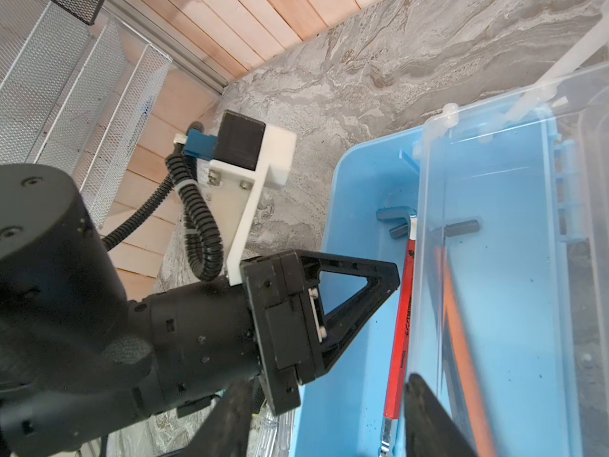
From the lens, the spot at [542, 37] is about 249 mm away.
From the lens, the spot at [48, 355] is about 119 mm away.
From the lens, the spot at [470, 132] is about 187 mm away.
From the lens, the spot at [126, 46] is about 624 mm away.
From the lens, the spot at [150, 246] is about 715 mm away.
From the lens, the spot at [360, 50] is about 419 mm away.
